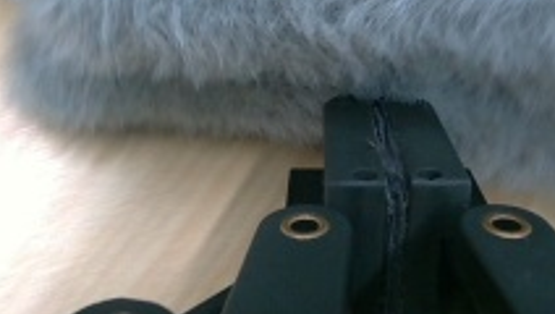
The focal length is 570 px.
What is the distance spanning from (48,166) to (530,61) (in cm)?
8.8

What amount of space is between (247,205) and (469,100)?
0.154 ft

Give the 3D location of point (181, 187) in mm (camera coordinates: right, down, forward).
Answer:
(-18, 6, 113)

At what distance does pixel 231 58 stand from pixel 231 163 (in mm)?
28

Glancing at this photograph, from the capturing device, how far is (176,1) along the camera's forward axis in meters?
0.088

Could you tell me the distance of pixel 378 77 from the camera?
9.0 cm

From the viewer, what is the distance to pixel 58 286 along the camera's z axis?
106 millimetres

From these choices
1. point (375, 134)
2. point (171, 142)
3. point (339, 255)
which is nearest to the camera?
point (339, 255)

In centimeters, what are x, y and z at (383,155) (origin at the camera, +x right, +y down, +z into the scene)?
(1.6, 0.0, 8.3)

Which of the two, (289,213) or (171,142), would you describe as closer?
(289,213)

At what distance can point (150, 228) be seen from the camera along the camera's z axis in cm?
11.0

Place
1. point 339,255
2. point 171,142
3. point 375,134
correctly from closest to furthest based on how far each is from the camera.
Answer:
1. point 339,255
2. point 375,134
3. point 171,142

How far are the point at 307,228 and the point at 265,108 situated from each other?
0.100 feet

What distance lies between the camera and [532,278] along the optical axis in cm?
6.0

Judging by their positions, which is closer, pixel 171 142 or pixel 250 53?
pixel 250 53

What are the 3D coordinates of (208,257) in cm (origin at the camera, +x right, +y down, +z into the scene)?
(-1.3, 1.9, 10.9)

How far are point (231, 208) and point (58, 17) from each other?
0.148 ft

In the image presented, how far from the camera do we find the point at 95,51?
3.63 inches

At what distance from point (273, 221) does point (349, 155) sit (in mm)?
15

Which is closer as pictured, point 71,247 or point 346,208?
point 346,208

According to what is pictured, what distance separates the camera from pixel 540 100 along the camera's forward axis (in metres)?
0.086

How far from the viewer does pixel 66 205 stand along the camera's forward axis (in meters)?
0.110

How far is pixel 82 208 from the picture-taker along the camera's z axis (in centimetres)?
11.0
